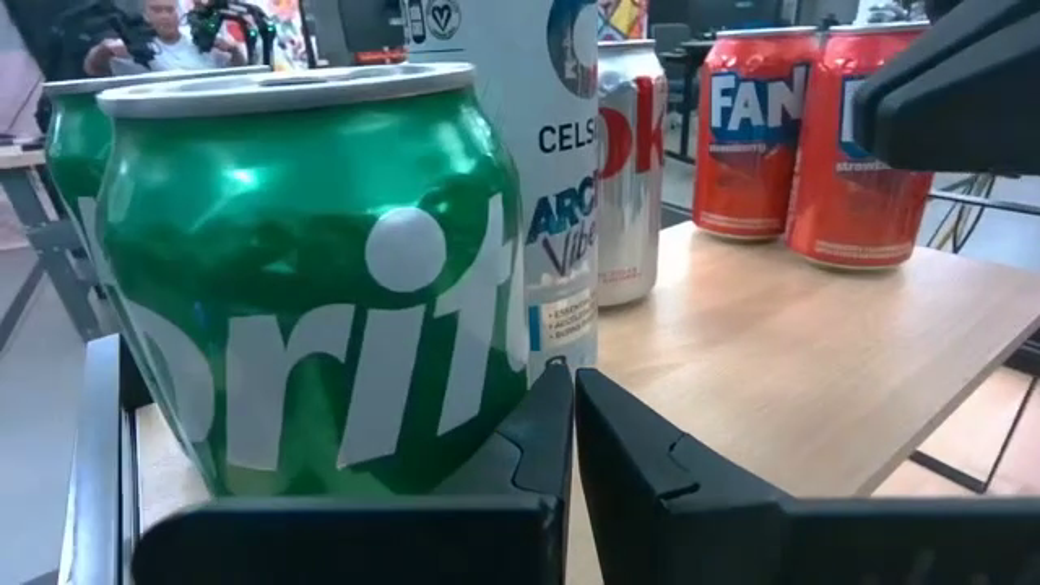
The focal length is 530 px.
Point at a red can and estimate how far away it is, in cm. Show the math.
Position in the image: (759, 59)
Opposite edges: (701, 118), (796, 137)
Size in the image = sqrt((796 - 701)^2 + (137 - 118)^2) = 97 px
Actual size ≈ 5.4 cm
Depth = focal length * actual size / size in the image = 530 * 5.4 / 97 = 29.5 cm
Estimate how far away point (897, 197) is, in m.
0.26
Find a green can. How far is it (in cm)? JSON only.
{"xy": [309, 213], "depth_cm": 7.3}
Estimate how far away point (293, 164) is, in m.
0.07
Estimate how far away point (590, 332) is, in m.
0.18
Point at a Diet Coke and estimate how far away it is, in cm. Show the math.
Position in the image: (634, 83)
Opposite edges: (631, 300), (633, 41)
Size in the image = sqrt((633 - 631)^2 + (300 - 41)^2) = 259 px
Actual size ≈ 11.5 cm
Depth = focal length * actual size / size in the image = 530 * 11.5 / 259 = 23.5 cm
